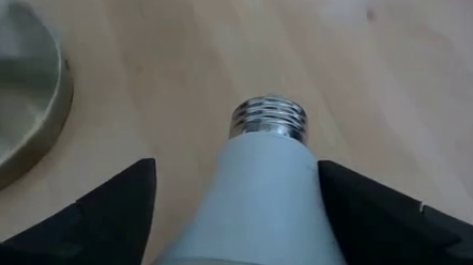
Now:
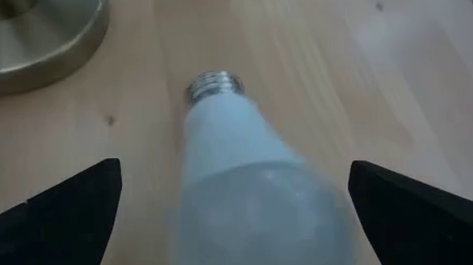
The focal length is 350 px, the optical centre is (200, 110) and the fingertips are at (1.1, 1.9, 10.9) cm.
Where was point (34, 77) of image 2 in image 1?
[10, 173]
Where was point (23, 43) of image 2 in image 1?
out of view
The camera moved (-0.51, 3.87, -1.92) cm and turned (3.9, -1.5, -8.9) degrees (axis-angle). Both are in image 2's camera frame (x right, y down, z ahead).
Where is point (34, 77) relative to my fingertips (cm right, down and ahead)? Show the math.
Match in image 1: (10, 173)
Lens distortion: small
Without the rotation = (10, 173) rotated by (-3.9, 1.5, 8.9) degrees = (10, 167)
Parallax in y = 167 - 77 = 90 px
Pixels from centre = 167 - 110 = 57 px
Depth = (focal length * move down - pixels from centre * move ahead) / parallax = (350 * 3.87 - 57 * (-1.92)) / 90 = (1354.5 - (-109.44)) / 90 = 1463.94 / 90 = 16.3 cm
Right of the camera = (x - centre x) * depth / focal length = (34 - 200) * 16.3 / 350 = -7.7 cm
Down from the camera = (y - centre y) * depth / focal length = (77 - 110) * 16.3 / 350 = -1.5 cm
Offset = (right, down, depth) - fingertips = (-7.7, -1.5, 16.3) - (1.1, 1.9, 10.9) = (-8.8, -3.4, 5.4) cm
Between the fingers? no
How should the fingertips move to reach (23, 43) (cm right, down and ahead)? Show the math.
Match in image 1: out of view, so can't triangulate
Depth: about 15.4 cm
Right of the camera = (x - centre x) * depth / focal length = (23 - 200) * 15.4 / 350 = -7.8 cm
Down from the camera = (y - centre y) * depth / focal length = (43 - 110) * 15.4 / 350 = -2.9 cm
Offset = (right, down, depth) - fingertips = (-7.8, -2.9, 15.4) - (1.1, 1.9, 10.9) = (-8.9, -4.8, 4.5) cm
Between the fingers? no
